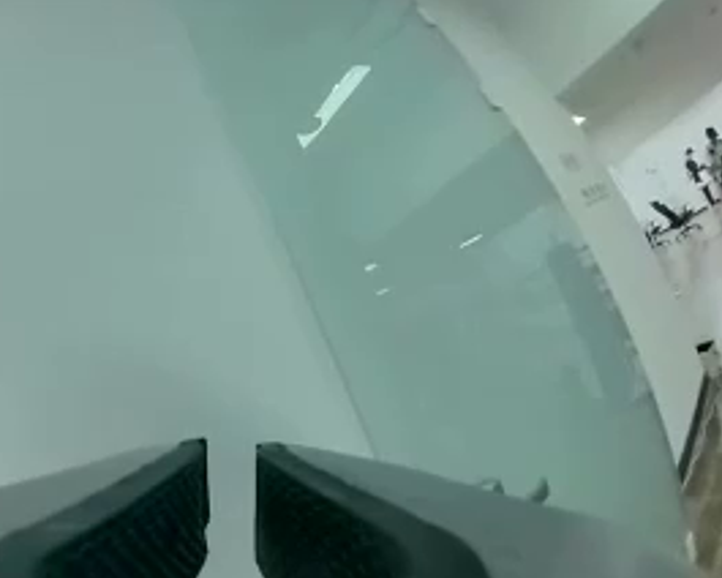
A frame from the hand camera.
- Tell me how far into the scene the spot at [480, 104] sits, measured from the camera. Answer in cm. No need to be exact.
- roughly 114 cm
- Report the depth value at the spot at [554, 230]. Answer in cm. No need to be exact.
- roughly 112 cm
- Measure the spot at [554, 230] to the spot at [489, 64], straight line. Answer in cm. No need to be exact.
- roughly 150 cm
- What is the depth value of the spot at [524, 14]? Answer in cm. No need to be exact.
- roughly 249 cm
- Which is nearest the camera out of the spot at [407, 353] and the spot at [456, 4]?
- the spot at [407, 353]
